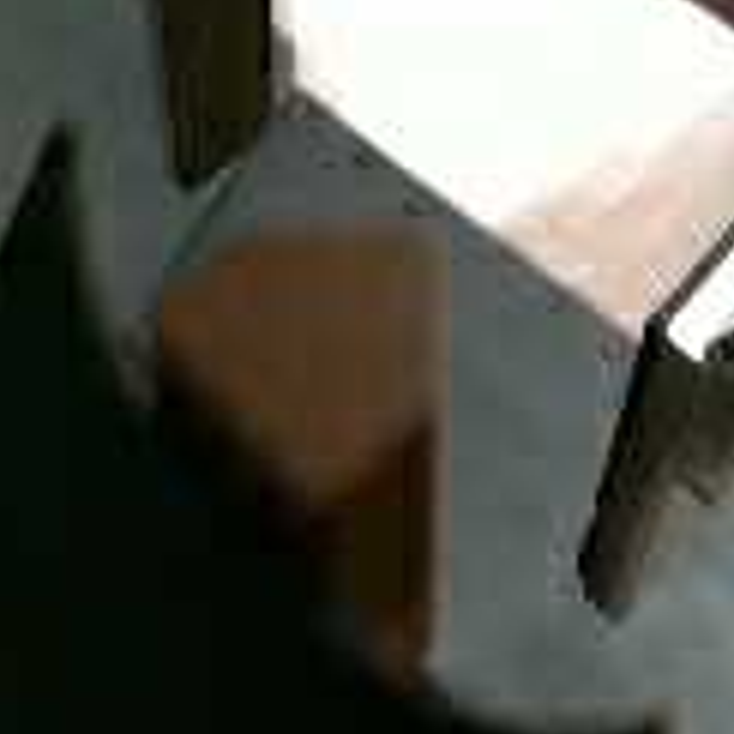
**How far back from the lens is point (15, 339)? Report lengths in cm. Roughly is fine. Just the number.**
15

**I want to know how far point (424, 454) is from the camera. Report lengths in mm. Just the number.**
122

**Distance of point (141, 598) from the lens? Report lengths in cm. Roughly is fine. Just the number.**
13

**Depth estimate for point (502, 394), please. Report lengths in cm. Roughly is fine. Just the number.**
45

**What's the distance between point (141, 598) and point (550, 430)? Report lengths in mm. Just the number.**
326

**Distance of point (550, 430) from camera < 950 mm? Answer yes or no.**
Yes.

